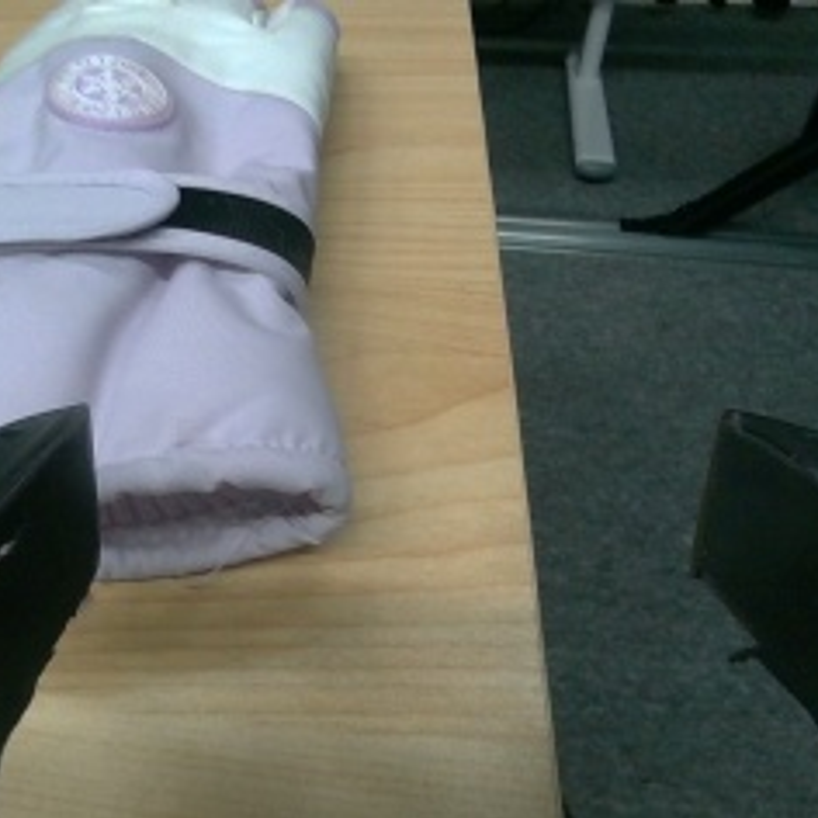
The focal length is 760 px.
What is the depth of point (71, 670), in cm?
12.7
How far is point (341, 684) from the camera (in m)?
0.12
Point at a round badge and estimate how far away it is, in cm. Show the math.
Pixel: (109, 88)
Endpoints: (50, 90), (168, 90)
Size in the image = 168 - 50 = 118 px
Real size ≈ 2.8 cm
Depth = focal length × real size / size in the image = 760 × 2.8 / 118 = 18.0 cm
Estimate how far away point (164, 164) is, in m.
0.17
